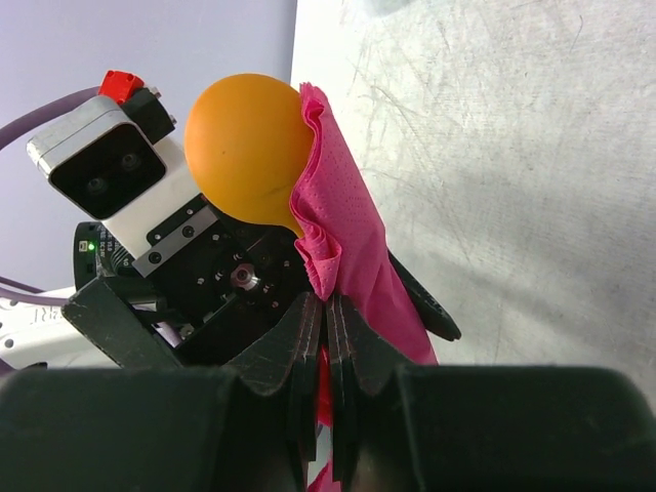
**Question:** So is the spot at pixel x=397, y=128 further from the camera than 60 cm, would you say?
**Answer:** Nope

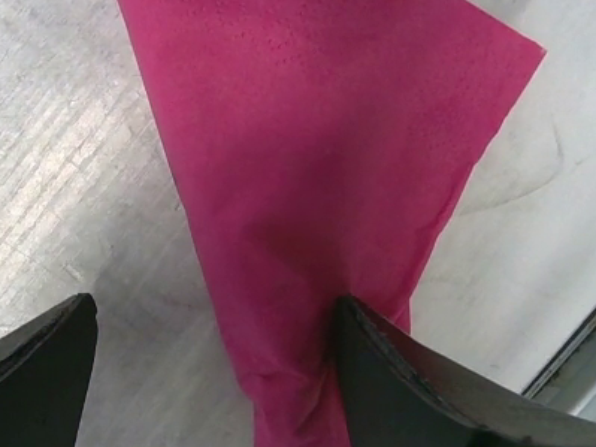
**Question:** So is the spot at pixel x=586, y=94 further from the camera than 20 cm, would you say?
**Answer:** Nope

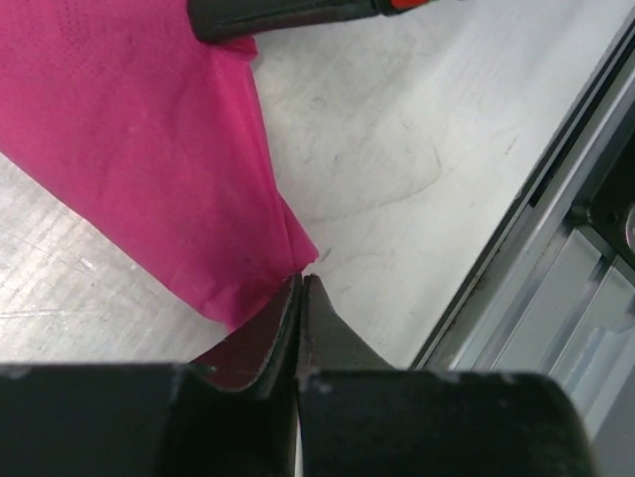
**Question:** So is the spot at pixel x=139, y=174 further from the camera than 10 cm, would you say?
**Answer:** Yep

